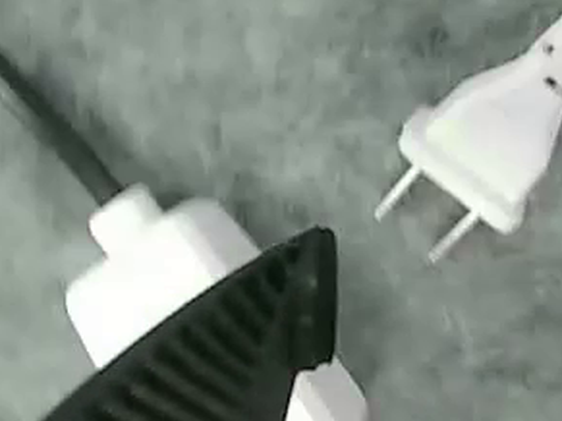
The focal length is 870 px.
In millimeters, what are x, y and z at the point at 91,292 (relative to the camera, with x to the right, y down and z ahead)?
(-32, 14, 158)

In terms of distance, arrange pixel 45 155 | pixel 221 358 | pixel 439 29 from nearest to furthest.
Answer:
pixel 221 358, pixel 439 29, pixel 45 155

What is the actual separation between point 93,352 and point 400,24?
0.257 feet

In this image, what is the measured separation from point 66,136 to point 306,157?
4.4 centimetres

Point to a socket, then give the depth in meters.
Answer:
[143, 286], 0.154 meters

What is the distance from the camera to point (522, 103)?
0.137 metres

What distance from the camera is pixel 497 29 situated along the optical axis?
0.147 metres

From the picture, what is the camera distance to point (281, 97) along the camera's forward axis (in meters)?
0.158

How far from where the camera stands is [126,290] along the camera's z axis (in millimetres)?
155

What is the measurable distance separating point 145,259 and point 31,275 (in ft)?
0.116

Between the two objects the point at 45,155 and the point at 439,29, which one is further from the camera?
the point at 45,155

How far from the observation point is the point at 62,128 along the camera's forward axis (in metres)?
0.166

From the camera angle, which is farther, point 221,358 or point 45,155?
point 45,155

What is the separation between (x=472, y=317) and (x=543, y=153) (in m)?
0.038

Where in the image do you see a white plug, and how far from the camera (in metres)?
(491,141), 0.140 metres

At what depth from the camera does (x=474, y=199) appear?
0.143 m

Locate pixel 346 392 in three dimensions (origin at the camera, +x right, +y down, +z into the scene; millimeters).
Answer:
(12, 34, 165)

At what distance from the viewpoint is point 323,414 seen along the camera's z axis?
0.514ft

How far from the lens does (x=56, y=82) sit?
166 millimetres
